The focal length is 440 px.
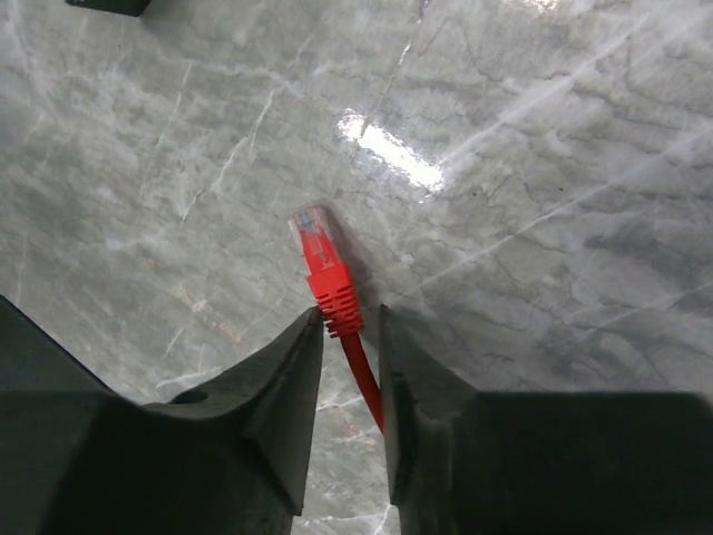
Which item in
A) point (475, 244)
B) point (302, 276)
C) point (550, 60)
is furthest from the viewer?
point (302, 276)

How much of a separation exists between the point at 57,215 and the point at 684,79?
24.8cm

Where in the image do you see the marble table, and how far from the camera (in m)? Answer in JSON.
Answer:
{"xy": [535, 167], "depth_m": 0.117}

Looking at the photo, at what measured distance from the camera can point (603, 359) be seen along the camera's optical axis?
12.7 centimetres

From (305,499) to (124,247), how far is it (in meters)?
0.144

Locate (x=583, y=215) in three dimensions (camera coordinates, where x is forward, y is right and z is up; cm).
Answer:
(11.6, 5.8, 1.3)

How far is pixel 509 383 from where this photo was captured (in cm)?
14.2

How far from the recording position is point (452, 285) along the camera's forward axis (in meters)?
0.139

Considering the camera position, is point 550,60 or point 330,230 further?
point 330,230

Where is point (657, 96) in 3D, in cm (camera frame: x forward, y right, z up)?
(10.1, 6.8, 3.9)

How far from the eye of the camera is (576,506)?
0.098 feet

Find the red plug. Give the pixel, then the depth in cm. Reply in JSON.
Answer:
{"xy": [318, 247], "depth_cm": 14.2}

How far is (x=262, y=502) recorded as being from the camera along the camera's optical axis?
0.233 feet

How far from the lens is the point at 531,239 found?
124 millimetres

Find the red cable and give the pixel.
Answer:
(362, 385)

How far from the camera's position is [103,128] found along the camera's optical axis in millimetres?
177

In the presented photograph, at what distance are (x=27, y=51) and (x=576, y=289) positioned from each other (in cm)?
22.7

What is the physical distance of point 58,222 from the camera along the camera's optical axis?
21.1 centimetres

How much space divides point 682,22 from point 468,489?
0.111 meters

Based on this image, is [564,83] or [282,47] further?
[282,47]
